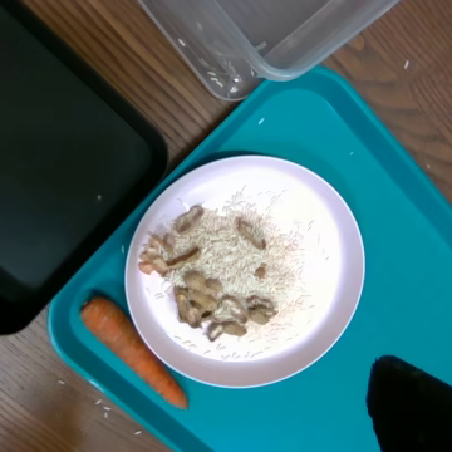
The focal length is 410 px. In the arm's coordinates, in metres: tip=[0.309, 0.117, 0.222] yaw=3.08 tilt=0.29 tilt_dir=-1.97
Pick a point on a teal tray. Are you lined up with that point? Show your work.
Teal tray: at (446, 315)
Going straight down, the gripper lands at: (146, 220)
Gap right in the image: about 0.264 m
Gap up in the image: about -0.088 m
Image right, in the arm's axes = (cos(yaw), sin(yaw)) = (cos(3.08), sin(3.08)) = (-0.998, 0.062)
Image up, in the arm's axes = (-sin(yaw), cos(yaw)) = (-0.062, -0.998)
Move = gap right * image right + gap up * image up = 0.264 * (-0.998, 0.062) + (-0.088) * (-0.062, -0.998) = (-0.258, 0.104) m
Goal = tip + move = (0.309, 0.117) + (-0.258, 0.104) = (0.051, 0.221) m
Distance to move = sqrt((-0.258)^2 + 0.104^2) = 0.278 m
Lined up (within 0.02 m)? 0.278 >= 0.02, so no
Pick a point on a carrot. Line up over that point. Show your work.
Carrot: at (106, 320)
Going straight down, the gripper lands at: (146, 220)
Gap right in the image: about -0.030 m
Gap up in the image: about -0.075 m
Image right, in the arm's axes = (cos(yaw), sin(yaw)) = (cos(3.08), sin(3.08)) = (-0.998, 0.062)
Image up, in the arm's axes = (-sin(yaw), cos(yaw)) = (-0.062, -0.998)
Move = gap right * image right + gap up * image up = -0.030 * (-0.998, 0.062) + (-0.075) * (-0.062, -0.998) = (0.035, 0.073) m
Goal = tip + move = (0.309, 0.117) + (0.035, 0.073) = (0.344, 0.190) m
Distance to move = sqrt(0.035^2 + 0.073^2) = 0.081 m
Lined up before the move (within 0.02 m)? 0.081 >= 0.02, so no
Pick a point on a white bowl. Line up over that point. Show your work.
White bowl: at (309, 211)
Going straight down, the gripper lands at: (146, 220)
Gap right in the image: about 0.129 m
Gap up in the image: about 0.006 m
Image right, in the arm's axes = (cos(yaw), sin(yaw)) = (cos(3.08), sin(3.08)) = (-0.998, 0.062)
Image up, in the arm's axes = (-sin(yaw), cos(yaw)) = (-0.062, -0.998)
Move = gap right * image right + gap up * image up = 0.129 * (-0.998, 0.062) + 0.006 * (-0.062, -0.998) = (-0.129, 0.002) m
Goal = tip + move = (0.309, 0.117) + (-0.129, 0.002) = (0.180, 0.119) m
Distance to move = sqrt((-0.129)^2 + 0.002^2) = 0.129 m
Lined up before the move (within 0.02 m)? 0.129 >= 0.02, so no
